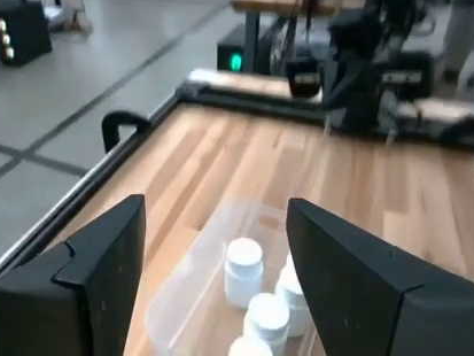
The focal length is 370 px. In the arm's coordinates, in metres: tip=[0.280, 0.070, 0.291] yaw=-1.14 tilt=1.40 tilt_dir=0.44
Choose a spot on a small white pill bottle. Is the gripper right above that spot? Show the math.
Small white pill bottle: pixel (289, 292)
Where the gripper would land: below the picture
Error right in the picture: about 0.076 m
Error up in the picture: about 0.149 m
Picture right, in the arm's axes = (cos(yaw), sin(yaw)) = (cos(-1.14), sin(-1.14)) = (0.418, -0.909)
Picture up, in the arm's axes = (-sin(yaw), cos(yaw)) = (0.909, 0.418)
Move = error right * picture right + error up * picture up = 0.076 * (0.418, -0.909) + 0.149 * (0.909, 0.418) = (0.167, -0.007) m
Goal = tip + move = (0.280, 0.070) + (0.167, -0.007) = (0.447, 0.063) m
Length of the move = sqrt(0.167^2 + (-0.007)^2) = 0.167 m
Lined up (within 0.02 m)? 0.167 >= 0.02, so no
